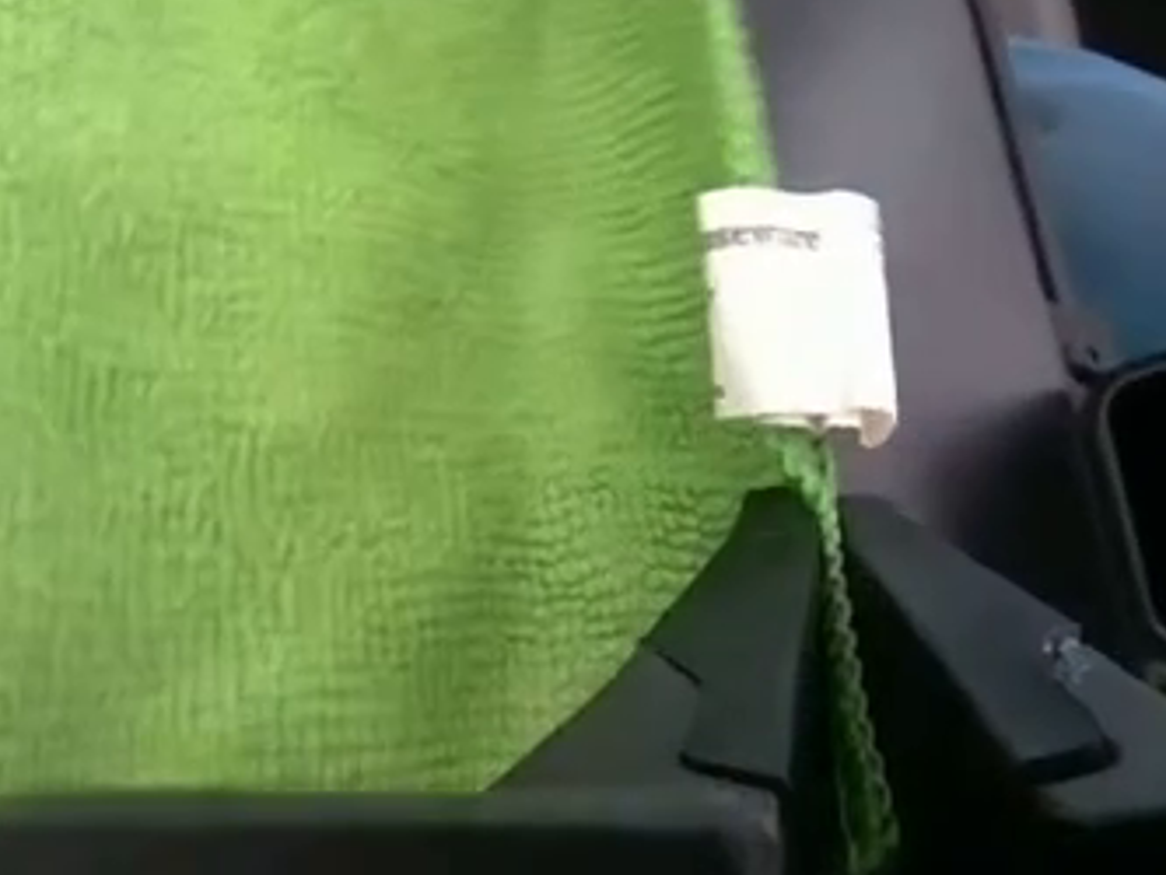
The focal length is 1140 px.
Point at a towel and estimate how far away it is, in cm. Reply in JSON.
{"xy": [106, 253], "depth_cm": 8.9}
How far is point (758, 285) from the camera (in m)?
0.096
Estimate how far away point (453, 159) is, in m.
0.113
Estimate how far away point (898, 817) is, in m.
0.083
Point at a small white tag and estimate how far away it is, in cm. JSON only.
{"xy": [800, 313], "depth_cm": 9.7}
